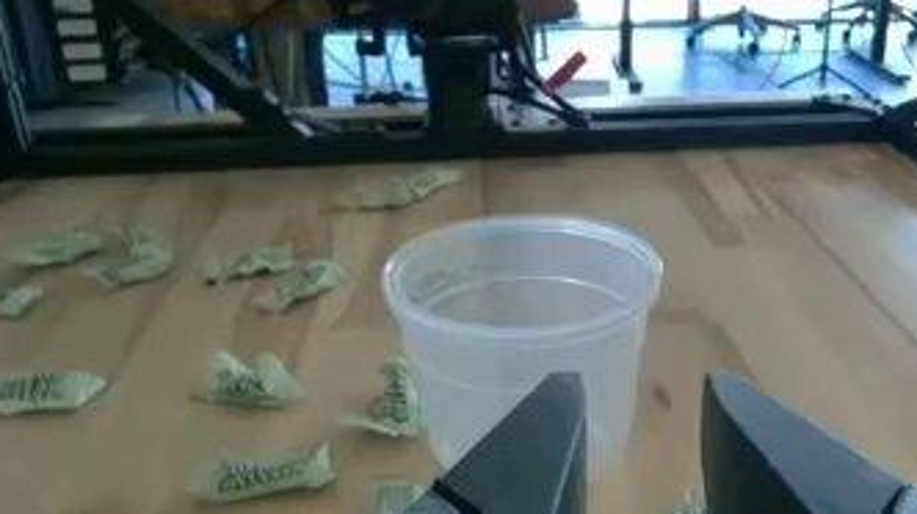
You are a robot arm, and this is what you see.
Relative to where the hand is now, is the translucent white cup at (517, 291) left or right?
Left.
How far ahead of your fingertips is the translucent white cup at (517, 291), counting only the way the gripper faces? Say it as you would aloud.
Twenty-seven centimetres.
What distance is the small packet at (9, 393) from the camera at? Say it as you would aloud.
Forty-two centimetres.
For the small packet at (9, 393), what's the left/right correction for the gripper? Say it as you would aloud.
Left by twenty-eight centimetres.
